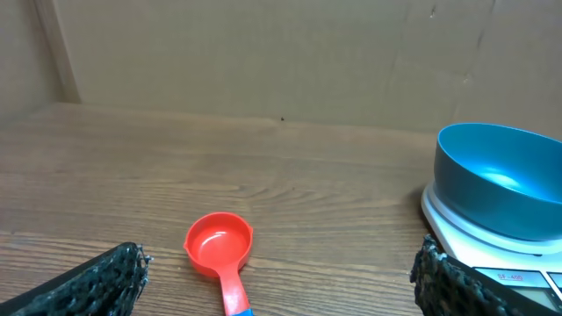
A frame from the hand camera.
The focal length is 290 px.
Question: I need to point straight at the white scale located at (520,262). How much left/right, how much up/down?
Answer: 23.7 centimetres to the right, 14.4 centimetres down

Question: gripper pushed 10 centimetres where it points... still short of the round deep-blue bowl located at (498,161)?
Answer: yes

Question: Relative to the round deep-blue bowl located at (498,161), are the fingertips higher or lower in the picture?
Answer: lower

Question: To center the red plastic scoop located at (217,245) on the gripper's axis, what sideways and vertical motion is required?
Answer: 6.6 centimetres to the left, 13.7 centimetres down

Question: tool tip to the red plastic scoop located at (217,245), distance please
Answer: approximately 21.7 centimetres

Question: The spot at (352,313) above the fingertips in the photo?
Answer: no

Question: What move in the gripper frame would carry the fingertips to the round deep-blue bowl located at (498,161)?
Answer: 28.9 centimetres to the right, 9.8 centimetres down, 26.7 centimetres forward

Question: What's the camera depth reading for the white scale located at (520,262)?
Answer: approximately 28.0 centimetres

